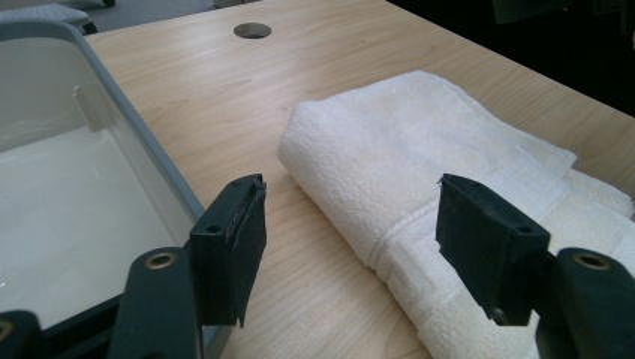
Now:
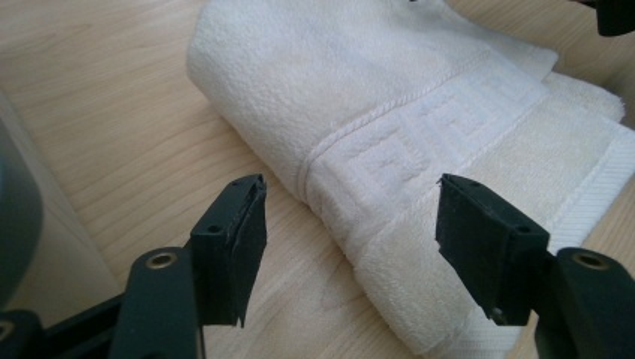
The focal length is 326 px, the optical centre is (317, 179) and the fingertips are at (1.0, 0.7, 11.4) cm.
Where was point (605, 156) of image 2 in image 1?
[619, 248]
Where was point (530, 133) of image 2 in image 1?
[556, 225]
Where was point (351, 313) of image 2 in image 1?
out of view
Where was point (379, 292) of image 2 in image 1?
[441, 349]
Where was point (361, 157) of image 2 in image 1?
[426, 240]
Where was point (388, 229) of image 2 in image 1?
[449, 299]
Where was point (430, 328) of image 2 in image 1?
out of view
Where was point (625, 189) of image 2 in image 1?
out of view
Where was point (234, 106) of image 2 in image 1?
[321, 189]
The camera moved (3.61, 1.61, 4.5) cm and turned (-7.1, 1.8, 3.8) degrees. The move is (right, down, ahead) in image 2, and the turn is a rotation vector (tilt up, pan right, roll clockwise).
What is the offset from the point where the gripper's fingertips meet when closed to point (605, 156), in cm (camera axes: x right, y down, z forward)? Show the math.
In image 1: (619, 248)
Lens distortion: small
With the camera's turn undone = (619, 248) rotated by (7.1, -1.8, -3.8) degrees = (599, 187)
Parallax in y = 187 - 156 = 31 px
Pixels from centre = 187 - 179 = 8 px
Depth = (focal length · move down - pixels from centre · move ahead) / parallax = (326 · 1.61 - 8 · 4.5) / 31 = (524.86 - 36) / 31 = 488.86 / 31 = 15.8 cm
Right of the camera ≈ 14.1 cm
Down from the camera ≈ -1.2 cm
From the fingertips = (right, down, depth) - fingertips = (14.1, -1.2, 15.8) - (1.0, 0.7, 11.4) = (13.1, -1.9, 4.4) cm
Is that point where the fingertips would close? no
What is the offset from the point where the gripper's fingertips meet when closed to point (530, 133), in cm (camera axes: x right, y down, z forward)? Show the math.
In image 1: (556, 225)
Lens distortion: small
With the camera's turn undone = (556, 225) rotated by (7.1, -1.8, -3.8) degrees = (540, 169)
Parallax in y = 169 - 133 = 36 px
Pixels from centre = 169 - 179 = -10 px
Depth = (focal length · move down - pixels from centre · move ahead) / parallax = (326 · 1.61 - (-10) · 4.5) / 36 = (524.86 - (-45)) / 36 = 569.86 / 36 = 15.8 cm
Right of the camera = (x - centre x) · depth / focal length = (530 - 317) · 15.8 / 326 = 10.3 cm
Down from the camera = (y - centre y) · depth / focal length = (133 - 179) · 15.8 / 326 = -2.2 cm
From the fingertips = (right, down, depth) - fingertips = (10.3, -2.2, 15.8) - (1.0, 0.7, 11.4) = (9.3, -2.9, 4.4) cm
Is that point where the fingertips would close? no
